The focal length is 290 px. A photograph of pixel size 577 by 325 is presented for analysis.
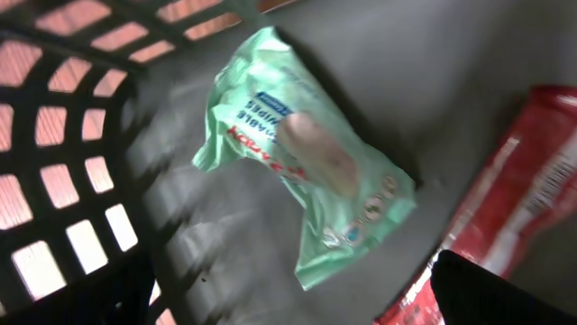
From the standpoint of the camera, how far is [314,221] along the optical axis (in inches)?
5.81

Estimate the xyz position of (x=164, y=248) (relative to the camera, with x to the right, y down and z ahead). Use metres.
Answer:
(-0.081, 0.055, 0.187)

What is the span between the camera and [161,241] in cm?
18.7

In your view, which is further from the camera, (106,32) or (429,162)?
(429,162)

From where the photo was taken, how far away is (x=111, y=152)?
0.17 meters

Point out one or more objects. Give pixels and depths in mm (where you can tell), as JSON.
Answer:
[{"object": "red packet", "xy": [514, 189], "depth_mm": 150}, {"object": "green wipes packet", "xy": [302, 203]}]

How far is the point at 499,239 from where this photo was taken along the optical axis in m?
0.15

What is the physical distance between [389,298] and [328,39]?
160mm

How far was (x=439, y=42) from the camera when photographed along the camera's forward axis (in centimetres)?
15.5

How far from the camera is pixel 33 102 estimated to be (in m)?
0.12

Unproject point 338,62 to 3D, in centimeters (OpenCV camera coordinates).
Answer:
(2.7, -5.5, 16.2)

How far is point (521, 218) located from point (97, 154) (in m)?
0.23

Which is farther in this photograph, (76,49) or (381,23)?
(381,23)

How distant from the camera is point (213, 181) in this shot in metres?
0.18

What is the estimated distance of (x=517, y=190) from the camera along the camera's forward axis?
14.9 cm

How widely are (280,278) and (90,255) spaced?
10.8 cm

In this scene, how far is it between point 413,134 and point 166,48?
0.459 feet

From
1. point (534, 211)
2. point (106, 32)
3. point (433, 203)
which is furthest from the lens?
point (433, 203)
